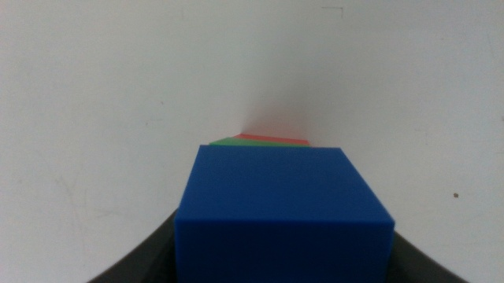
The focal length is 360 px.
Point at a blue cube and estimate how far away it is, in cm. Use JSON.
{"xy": [281, 214], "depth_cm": 9.5}
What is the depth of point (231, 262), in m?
0.093
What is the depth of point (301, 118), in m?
0.256
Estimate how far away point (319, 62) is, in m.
0.254
